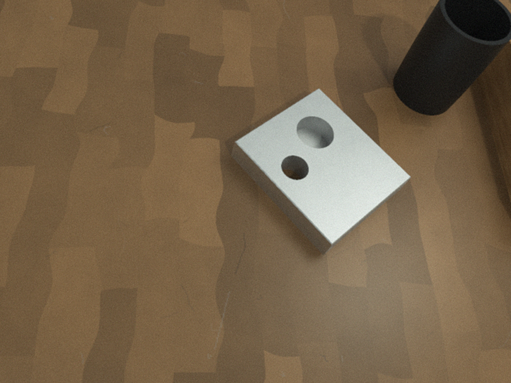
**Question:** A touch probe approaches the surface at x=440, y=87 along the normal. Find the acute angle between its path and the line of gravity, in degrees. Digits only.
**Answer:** 88

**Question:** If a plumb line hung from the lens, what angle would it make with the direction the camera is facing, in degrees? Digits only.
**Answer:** 31

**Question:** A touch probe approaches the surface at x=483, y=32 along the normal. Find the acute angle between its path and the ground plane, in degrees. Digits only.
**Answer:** 0

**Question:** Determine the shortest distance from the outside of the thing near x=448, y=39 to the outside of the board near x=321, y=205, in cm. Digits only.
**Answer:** 5.0

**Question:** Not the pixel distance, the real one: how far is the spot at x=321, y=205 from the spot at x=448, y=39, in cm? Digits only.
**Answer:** 11.4

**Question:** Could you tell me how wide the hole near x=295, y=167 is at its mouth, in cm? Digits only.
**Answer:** 1.5

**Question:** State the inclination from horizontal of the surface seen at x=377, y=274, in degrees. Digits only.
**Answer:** 0

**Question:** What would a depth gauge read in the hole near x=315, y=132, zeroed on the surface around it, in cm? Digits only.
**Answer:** 1.2

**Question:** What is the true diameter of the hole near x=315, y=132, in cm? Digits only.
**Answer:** 2.2

